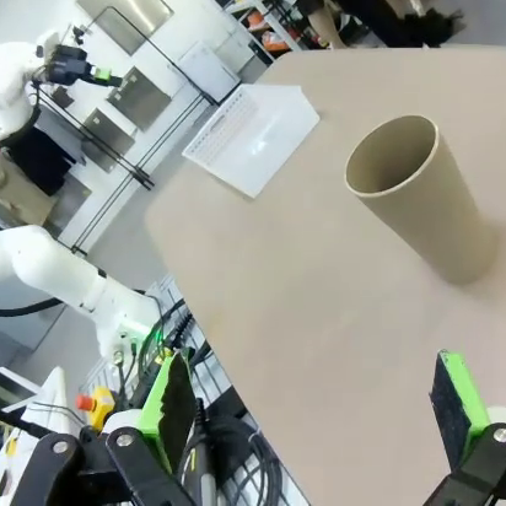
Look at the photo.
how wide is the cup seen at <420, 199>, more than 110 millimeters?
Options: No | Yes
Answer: No
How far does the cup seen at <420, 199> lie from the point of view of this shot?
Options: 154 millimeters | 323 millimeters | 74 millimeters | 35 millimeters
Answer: 323 millimeters
